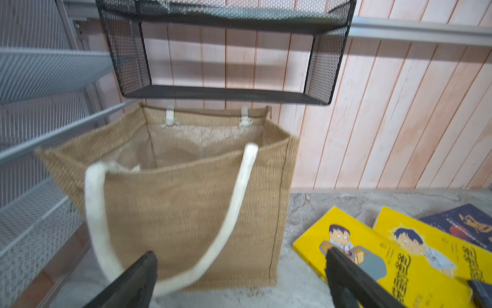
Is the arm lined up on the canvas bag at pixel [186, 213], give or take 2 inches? No
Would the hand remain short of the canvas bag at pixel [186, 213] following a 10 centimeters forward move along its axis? No
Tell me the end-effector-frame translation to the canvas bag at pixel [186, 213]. Left by 2.4 inches / down by 2.0 inches / forward by 3.3 inches
